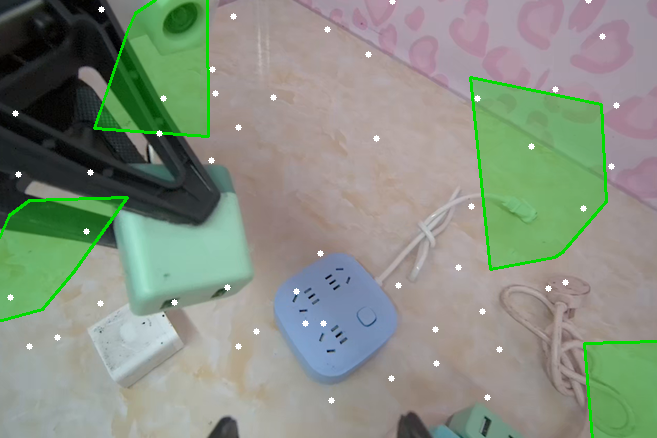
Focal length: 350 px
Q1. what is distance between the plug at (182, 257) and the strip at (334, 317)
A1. 22.0 centimetres or so.

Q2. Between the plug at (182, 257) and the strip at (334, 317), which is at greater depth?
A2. That's the strip.

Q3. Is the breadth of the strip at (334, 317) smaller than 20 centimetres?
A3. yes

